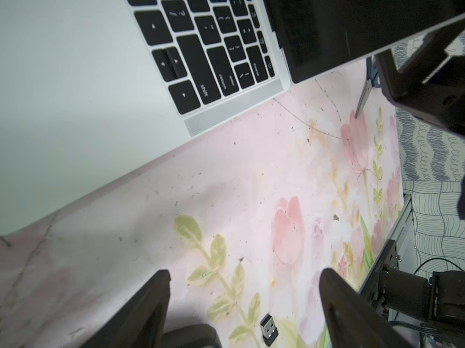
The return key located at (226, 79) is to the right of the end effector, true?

No

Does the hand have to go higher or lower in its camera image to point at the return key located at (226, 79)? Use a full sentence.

In the wrist camera image, pointing straight at the return key located at (226, 79) requires the gripper to move up.

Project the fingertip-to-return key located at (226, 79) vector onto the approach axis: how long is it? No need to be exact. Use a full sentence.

The remaining forward travel before the fingers are even with the return key located at (226, 79) is 4 inches.

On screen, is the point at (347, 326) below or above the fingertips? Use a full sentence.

In the image, the point at (347, 326) is below the fingertips.

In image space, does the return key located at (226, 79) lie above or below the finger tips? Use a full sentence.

In the shot, the return key located at (226, 79) is above the finger tips.

